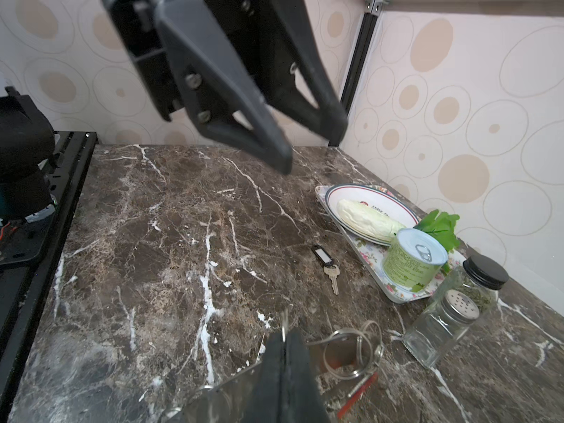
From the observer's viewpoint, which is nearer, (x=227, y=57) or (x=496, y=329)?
(x=227, y=57)

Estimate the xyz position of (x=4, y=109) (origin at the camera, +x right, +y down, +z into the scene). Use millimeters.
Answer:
(-308, -106, 266)

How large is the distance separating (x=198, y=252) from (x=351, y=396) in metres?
0.253

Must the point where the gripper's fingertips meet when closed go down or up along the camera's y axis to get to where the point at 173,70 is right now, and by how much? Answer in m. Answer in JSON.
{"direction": "up", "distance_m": 0.115}

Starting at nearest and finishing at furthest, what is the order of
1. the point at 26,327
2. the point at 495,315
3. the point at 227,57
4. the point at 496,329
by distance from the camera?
the point at 227,57 → the point at 26,327 → the point at 496,329 → the point at 495,315

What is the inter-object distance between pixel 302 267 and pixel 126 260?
24.7 centimetres

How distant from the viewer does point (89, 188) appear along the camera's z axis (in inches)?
16.64

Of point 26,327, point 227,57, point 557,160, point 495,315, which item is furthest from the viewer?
point 557,160

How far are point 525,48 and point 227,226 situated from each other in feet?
2.056

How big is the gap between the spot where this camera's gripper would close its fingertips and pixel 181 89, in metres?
0.127

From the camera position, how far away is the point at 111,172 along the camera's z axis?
470mm

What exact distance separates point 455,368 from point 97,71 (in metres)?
0.816

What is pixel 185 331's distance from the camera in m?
0.264

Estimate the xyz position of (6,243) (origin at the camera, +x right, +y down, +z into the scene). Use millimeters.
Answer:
(-338, 37, 295)

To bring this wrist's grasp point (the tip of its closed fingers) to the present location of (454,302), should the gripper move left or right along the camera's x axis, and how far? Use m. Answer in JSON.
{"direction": "right", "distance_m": 0.180}

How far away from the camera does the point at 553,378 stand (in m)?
0.301

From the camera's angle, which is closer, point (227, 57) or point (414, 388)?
point (227, 57)

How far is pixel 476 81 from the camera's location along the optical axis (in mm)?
502

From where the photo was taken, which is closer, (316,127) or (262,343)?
(316,127)

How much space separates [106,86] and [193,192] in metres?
0.339

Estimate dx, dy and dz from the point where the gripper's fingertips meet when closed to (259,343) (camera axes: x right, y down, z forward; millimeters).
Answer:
(-25, 90, 173)

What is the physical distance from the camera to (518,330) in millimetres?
350

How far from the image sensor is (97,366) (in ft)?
0.740

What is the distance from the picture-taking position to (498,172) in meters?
0.486

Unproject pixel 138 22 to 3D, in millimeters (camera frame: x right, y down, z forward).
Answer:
(-67, -83, 111)

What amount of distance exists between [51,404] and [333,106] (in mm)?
305

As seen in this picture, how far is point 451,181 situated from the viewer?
56.7 cm
